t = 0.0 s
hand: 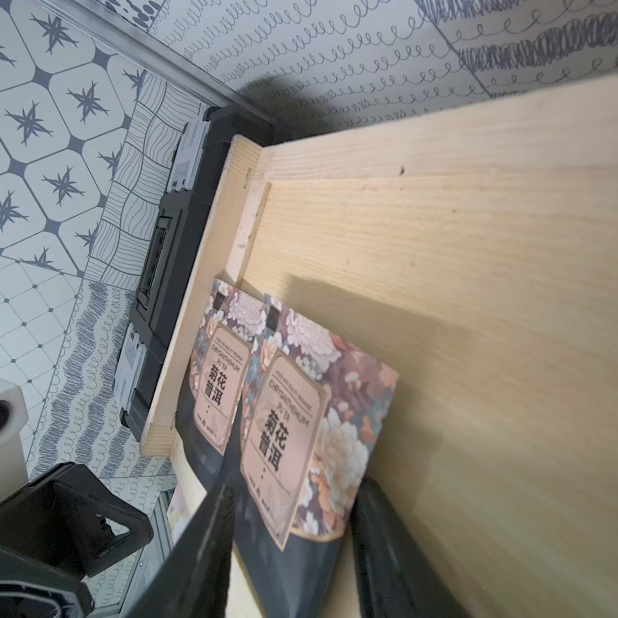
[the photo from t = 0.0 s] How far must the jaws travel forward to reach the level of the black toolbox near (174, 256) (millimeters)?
329
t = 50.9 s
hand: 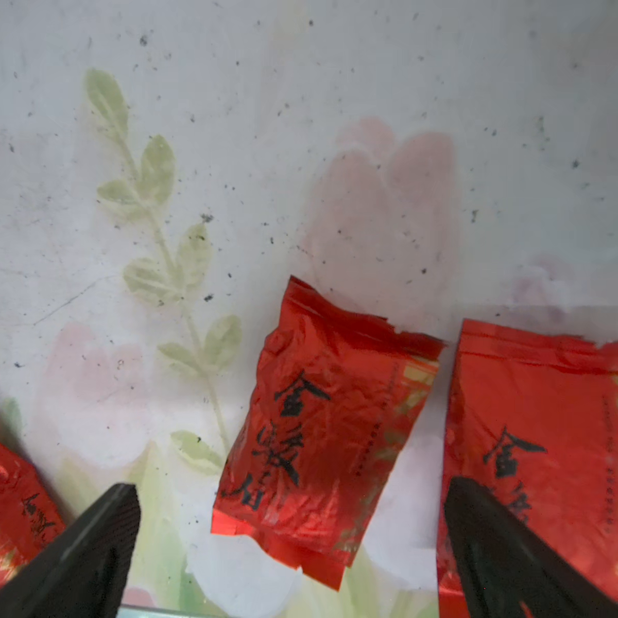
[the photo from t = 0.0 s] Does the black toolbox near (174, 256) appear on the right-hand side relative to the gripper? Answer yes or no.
No
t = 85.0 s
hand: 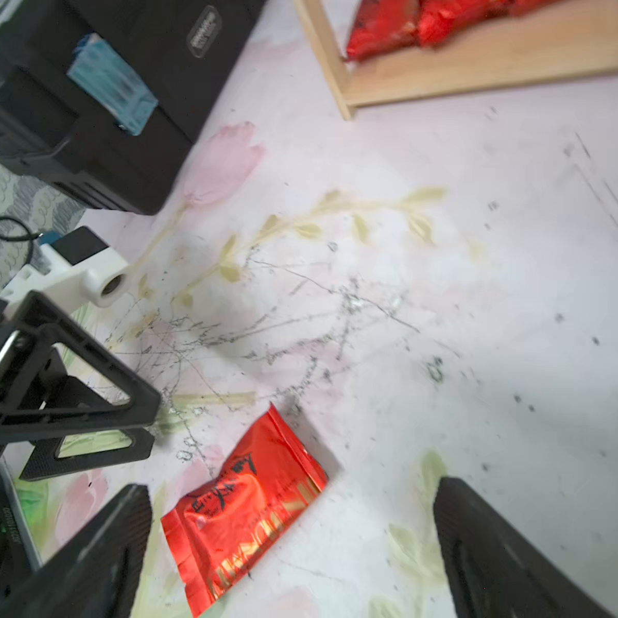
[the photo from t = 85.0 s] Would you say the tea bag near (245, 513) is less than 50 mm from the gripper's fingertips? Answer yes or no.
No
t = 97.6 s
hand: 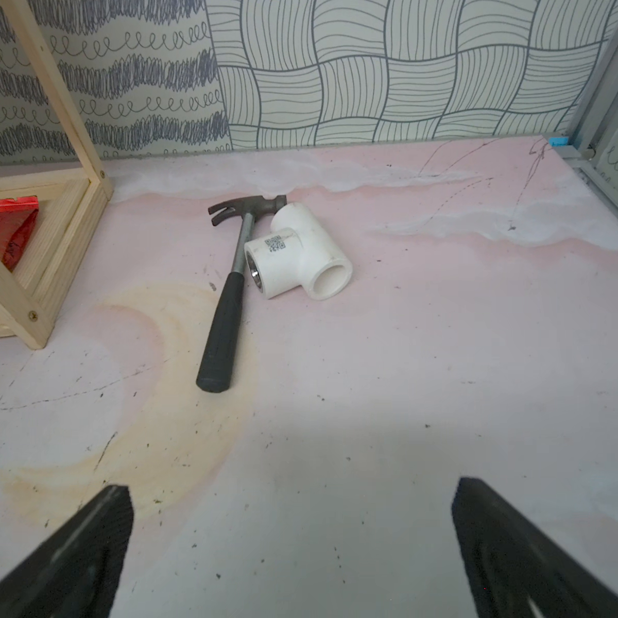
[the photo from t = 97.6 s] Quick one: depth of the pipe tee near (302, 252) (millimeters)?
218
